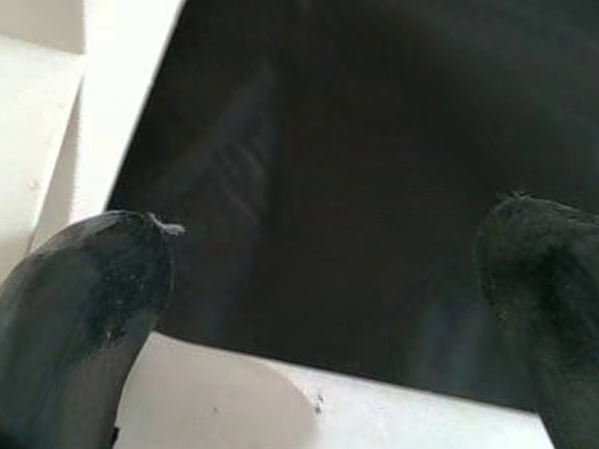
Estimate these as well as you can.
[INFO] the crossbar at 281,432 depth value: 100 millimeters.
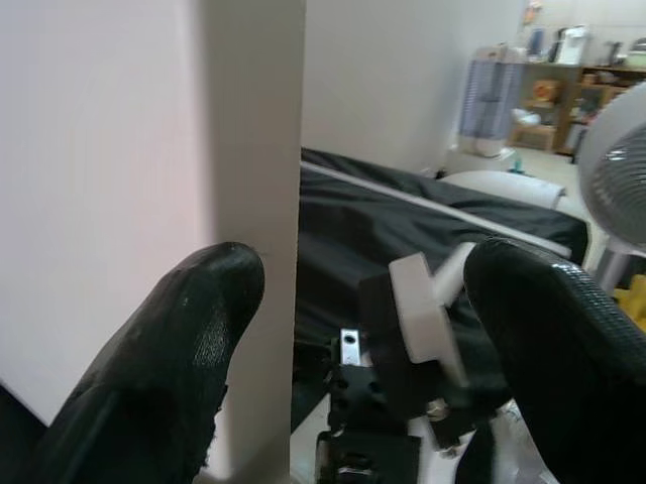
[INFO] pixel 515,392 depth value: 81 millimeters.
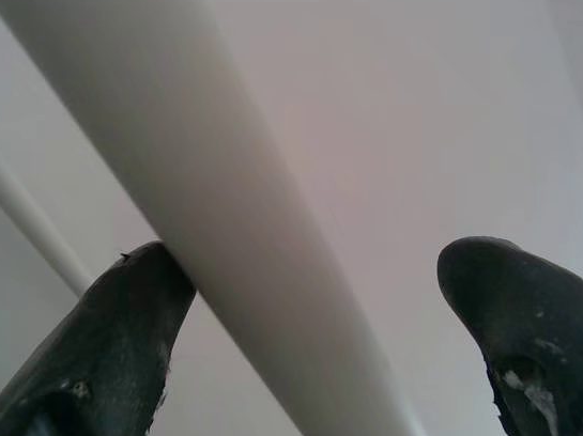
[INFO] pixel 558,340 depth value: 62 millimeters.
